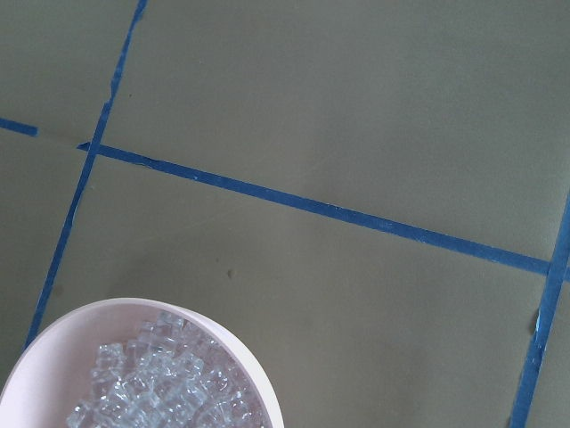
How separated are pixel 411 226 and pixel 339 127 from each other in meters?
0.100

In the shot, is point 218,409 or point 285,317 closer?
point 218,409

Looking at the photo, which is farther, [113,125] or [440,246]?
[113,125]

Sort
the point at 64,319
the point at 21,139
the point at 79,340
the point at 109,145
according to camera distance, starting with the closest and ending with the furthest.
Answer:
the point at 64,319, the point at 79,340, the point at 109,145, the point at 21,139

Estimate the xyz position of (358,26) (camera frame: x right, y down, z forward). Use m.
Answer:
(0.062, -0.158, 0.348)

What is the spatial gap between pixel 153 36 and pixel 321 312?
0.303 metres

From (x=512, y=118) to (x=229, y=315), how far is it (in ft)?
0.891

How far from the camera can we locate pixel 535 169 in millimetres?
302

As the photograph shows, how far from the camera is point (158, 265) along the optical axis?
366mm

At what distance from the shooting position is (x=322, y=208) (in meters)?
0.337

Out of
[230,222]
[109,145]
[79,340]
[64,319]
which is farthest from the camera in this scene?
[109,145]

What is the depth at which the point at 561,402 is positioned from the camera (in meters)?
0.281

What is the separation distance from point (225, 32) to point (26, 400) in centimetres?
33.7

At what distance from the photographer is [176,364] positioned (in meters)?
0.304

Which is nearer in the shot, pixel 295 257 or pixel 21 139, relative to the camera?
pixel 295 257

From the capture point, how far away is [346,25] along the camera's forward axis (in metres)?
0.350

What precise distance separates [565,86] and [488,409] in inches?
9.53

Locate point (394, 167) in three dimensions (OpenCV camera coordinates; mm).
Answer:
(87, -36, 327)

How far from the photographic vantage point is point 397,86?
13.13 inches

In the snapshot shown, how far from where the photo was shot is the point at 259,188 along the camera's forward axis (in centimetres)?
35.2

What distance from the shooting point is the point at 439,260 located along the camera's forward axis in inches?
12.22

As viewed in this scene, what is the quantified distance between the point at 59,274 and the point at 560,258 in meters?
0.423

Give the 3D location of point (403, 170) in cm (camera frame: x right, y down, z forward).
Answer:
(9.3, -3.3, 32.5)
